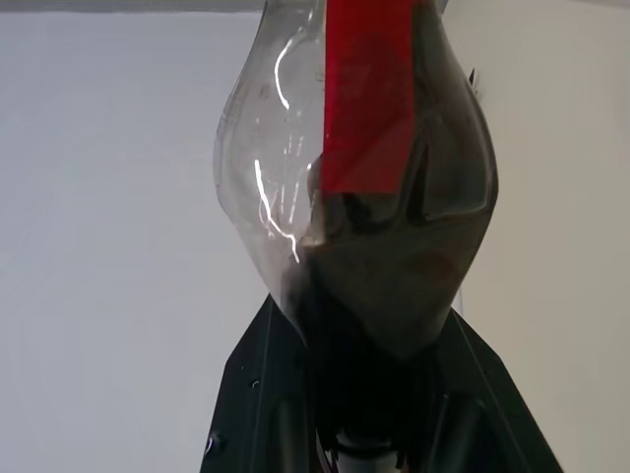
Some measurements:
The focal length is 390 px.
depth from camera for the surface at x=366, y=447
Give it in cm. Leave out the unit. 7.1
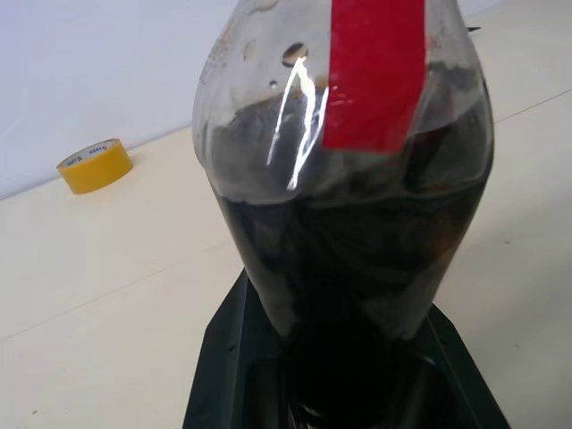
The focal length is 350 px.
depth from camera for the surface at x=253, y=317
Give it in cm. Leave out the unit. 6.5
